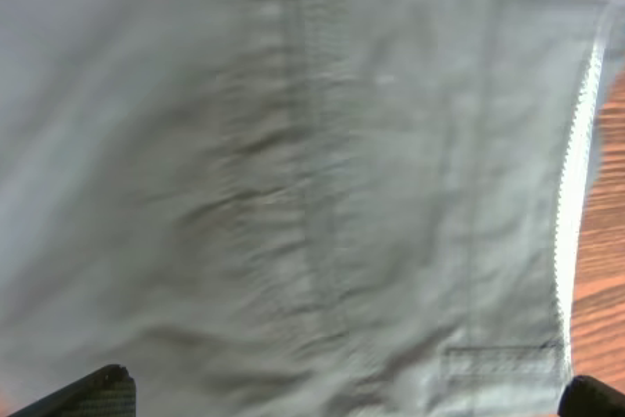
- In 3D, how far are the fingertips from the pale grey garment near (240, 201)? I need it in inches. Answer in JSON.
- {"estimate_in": 4.6}
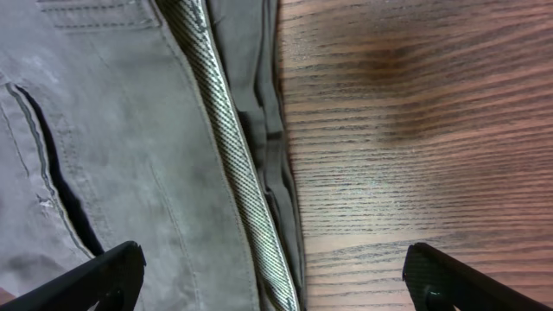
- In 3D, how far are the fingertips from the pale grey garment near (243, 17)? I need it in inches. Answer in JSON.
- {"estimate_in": 3.7}
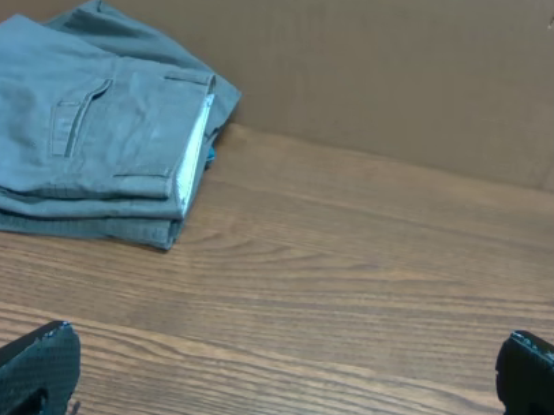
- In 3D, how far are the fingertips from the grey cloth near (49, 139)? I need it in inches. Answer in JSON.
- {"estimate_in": 14.0}
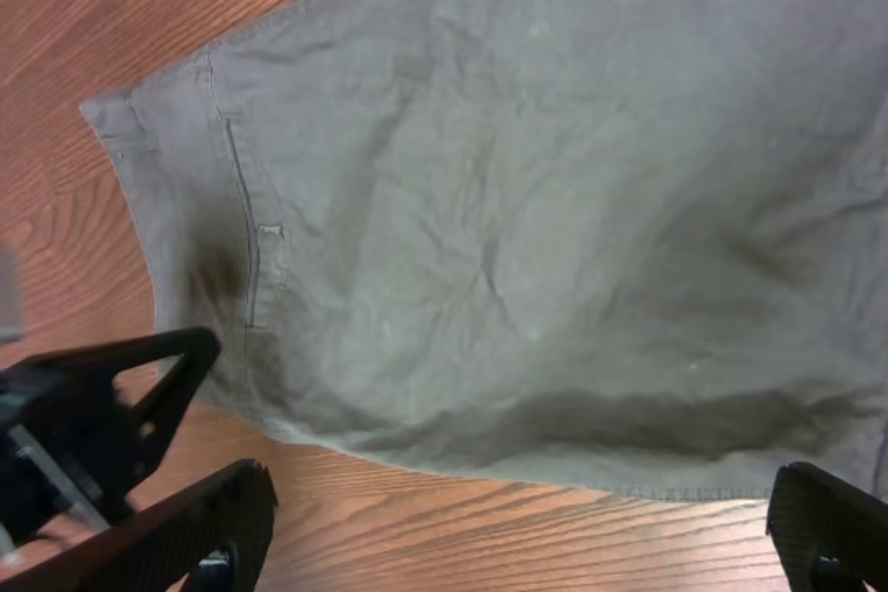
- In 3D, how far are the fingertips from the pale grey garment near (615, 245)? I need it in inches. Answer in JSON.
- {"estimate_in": 7.6}
